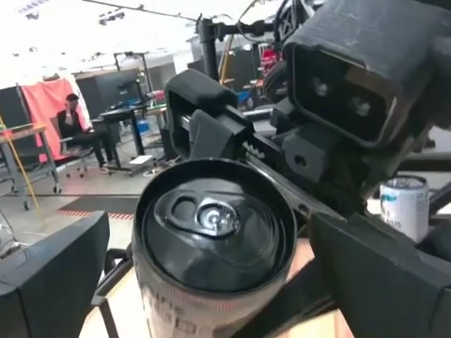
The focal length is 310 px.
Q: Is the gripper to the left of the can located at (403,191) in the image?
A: Yes
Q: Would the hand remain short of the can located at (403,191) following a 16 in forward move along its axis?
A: No
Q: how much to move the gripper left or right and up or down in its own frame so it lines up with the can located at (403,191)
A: Right by 11.5 in, down by 4.4 in
